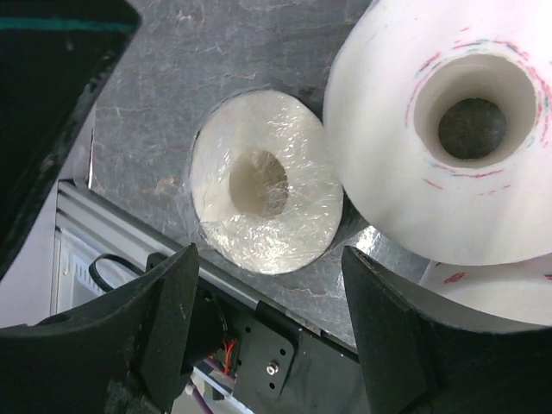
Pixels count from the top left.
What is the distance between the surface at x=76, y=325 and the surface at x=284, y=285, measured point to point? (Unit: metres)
0.246 m
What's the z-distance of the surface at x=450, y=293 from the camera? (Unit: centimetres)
13.0 cm
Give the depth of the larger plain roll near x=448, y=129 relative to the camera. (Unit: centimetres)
22.0 cm
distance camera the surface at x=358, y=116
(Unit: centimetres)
13.7 cm
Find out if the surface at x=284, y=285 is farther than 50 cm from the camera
no
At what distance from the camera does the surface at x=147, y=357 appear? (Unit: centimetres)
9.0 cm
